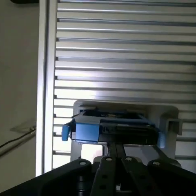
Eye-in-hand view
pixel (104, 94) ↔ the disk at pixel (112, 128) distance ... 16cm
pixel (81, 168) to pixel (74, 11) dist ... 33cm
the disk at pixel (112, 128) distance from viewpoint ... 18cm
depth reading for pixel (65, 9) ... 34cm
d_depth(pixel (17, 106), pixel (112, 25)) ... 84cm
camera range to pixel (104, 94) ... 33cm
pixel (81, 168)/pixel (74, 11) closer to camera ... pixel (81, 168)
